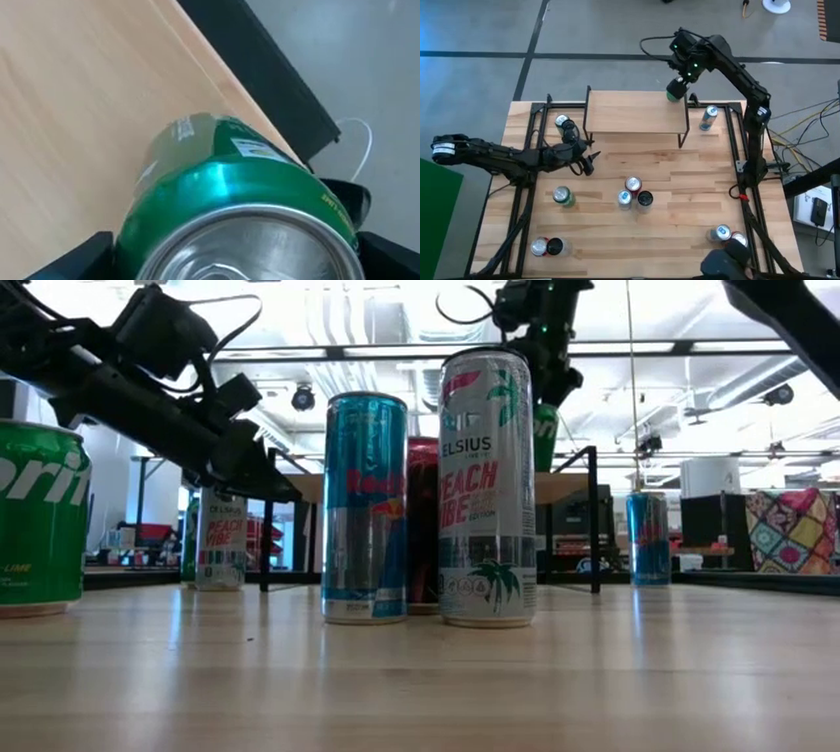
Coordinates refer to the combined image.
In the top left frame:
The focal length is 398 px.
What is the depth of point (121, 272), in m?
0.093
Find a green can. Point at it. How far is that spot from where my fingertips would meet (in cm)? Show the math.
Where the fingertips would meet: pixel (247, 255), depth: about 10.9 cm
Green can: pixel (240, 279), depth: about 8.9 cm
Forward = object depth - fingertip depth = 8.9 - 10.9 = -2.0 cm
Right of the fingertips: about -0.3 cm
Down from the fingertips: about 0.2 cm
Total distance = sqrt(forward^2 + right^2 + down^2) = sqrt((-2.0)^2 + (-0.3)^2 + 0.2^2) = 2.0 cm
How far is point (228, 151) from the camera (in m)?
0.100
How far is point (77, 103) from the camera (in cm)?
21.0
